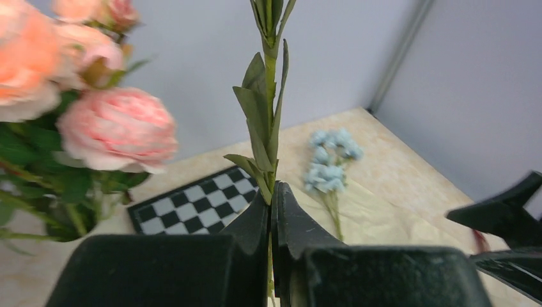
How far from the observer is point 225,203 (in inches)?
24.42

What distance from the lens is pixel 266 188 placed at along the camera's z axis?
124 mm

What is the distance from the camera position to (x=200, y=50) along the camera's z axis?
54.3cm

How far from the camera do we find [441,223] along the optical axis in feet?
2.298

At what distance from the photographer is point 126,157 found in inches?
7.44

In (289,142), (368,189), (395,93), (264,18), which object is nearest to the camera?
(264,18)

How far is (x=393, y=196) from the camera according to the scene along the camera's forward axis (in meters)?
0.742

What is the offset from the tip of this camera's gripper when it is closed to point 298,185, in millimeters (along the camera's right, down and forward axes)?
(60, 64, 564)

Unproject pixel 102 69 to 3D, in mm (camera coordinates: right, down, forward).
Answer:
(-112, -54, 177)

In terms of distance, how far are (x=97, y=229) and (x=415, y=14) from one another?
3.069ft

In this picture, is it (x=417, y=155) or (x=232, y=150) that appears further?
(x=417, y=155)

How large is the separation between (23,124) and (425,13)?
941mm

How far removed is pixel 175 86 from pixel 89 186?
362 millimetres

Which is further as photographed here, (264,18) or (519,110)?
(519,110)

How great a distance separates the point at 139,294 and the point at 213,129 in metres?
0.696

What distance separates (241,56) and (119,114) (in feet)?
1.506

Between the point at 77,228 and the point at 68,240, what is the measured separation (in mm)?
19

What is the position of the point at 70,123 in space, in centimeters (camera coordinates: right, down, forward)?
(-13.7, -2.0, 18.2)

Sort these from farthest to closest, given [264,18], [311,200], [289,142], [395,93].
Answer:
[395,93] → [289,142] → [311,200] → [264,18]

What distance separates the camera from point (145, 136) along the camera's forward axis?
0.632 feet

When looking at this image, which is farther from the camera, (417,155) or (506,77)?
(417,155)

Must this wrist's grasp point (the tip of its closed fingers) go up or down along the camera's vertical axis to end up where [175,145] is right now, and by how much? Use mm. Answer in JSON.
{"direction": "up", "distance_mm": 26}

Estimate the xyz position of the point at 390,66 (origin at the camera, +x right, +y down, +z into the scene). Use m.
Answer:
(0.388, -0.293, 0.929)

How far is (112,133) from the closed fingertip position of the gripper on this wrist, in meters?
0.117

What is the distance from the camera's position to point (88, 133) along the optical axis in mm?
179

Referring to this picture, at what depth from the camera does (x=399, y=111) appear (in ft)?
3.168

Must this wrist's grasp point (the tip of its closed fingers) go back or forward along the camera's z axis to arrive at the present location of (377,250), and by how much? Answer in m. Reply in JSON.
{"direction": "back", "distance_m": 0.116}
